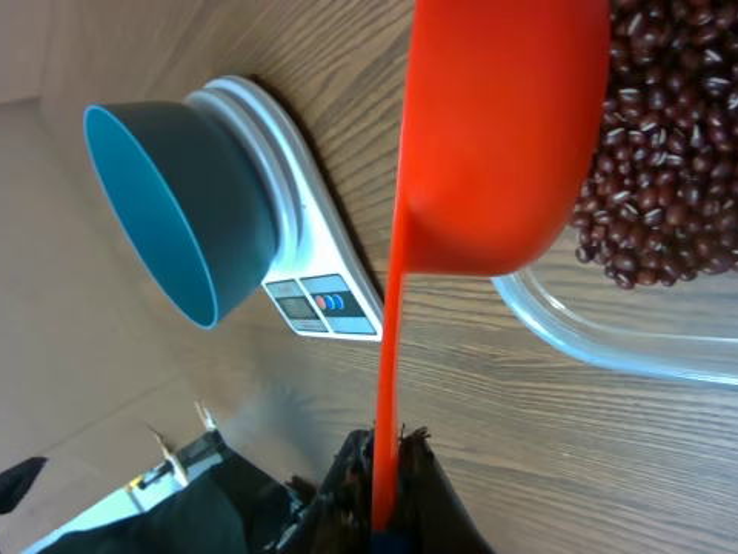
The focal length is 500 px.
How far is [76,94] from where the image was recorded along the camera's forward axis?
30.04 inches

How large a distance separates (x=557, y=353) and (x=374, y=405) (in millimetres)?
241

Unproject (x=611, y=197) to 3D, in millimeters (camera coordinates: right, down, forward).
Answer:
(82, -27, 164)

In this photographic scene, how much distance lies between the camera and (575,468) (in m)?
0.296

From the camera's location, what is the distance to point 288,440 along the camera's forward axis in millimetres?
754

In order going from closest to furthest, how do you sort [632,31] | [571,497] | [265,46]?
[632,31], [571,497], [265,46]

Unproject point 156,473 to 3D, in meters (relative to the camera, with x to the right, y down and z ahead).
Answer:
(-0.466, 0.432, 1.122)

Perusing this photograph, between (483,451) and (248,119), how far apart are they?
0.287 meters

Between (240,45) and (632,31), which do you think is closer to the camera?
(632,31)

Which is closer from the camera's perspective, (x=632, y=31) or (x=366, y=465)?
(x=366, y=465)

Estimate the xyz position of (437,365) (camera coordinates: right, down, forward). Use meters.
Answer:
(0.050, 0.064, 0.359)

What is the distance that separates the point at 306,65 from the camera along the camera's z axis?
314mm

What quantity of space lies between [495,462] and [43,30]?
799 mm

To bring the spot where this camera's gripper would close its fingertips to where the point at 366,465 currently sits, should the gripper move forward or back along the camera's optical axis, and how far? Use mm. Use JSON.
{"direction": "back", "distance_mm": 17}

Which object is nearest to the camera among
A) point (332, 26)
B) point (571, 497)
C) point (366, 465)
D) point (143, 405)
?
point (366, 465)

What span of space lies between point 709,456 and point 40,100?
114.7 centimetres

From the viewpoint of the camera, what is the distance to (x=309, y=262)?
0.382 metres

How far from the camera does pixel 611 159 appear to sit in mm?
159

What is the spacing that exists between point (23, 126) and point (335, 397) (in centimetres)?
88.9

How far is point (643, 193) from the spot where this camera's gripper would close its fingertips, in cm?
12.2

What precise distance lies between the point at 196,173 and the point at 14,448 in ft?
3.109

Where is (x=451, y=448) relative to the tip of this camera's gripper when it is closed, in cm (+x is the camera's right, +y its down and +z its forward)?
(6.1, 10.4, 30.5)

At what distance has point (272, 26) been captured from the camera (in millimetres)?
322

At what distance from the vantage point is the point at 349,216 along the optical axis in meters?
0.355

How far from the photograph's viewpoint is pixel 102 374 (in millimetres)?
1052

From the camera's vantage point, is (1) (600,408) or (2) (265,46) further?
(2) (265,46)

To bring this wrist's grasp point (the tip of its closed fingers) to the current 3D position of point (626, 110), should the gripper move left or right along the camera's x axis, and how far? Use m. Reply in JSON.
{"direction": "right", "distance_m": 0.074}
